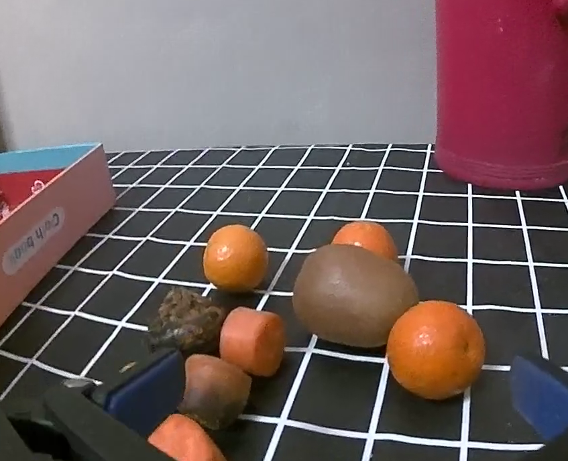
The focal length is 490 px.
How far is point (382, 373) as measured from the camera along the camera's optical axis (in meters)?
0.224

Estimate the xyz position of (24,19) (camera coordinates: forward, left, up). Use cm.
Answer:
(58.7, 37.2, 29.2)

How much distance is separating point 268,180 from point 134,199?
125 millimetres

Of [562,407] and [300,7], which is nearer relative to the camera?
[562,407]

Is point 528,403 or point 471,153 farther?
point 471,153

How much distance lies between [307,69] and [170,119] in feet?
0.602

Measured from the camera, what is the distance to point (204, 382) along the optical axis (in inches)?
7.86

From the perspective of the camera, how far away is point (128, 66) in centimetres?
57.1

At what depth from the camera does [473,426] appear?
18.7 cm

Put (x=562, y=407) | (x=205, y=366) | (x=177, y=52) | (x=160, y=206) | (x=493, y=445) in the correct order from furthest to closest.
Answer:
1. (x=177, y=52)
2. (x=160, y=206)
3. (x=205, y=366)
4. (x=493, y=445)
5. (x=562, y=407)

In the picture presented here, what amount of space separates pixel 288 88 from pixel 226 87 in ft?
0.242

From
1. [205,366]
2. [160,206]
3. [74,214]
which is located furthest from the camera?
[160,206]

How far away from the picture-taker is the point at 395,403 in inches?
8.13

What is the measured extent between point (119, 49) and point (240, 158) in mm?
228

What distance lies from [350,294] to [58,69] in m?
0.568

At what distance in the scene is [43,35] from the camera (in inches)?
23.22

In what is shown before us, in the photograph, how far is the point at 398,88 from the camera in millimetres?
484

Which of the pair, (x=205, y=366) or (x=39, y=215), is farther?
(x=39, y=215)

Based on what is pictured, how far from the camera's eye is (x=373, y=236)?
0.272 m

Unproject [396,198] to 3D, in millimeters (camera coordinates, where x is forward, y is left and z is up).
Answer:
(380, -87, 25)

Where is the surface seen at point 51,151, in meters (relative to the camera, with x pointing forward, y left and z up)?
(0.432, 0.221, 0.073)

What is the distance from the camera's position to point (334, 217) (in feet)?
1.201

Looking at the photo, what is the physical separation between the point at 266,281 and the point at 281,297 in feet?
0.069
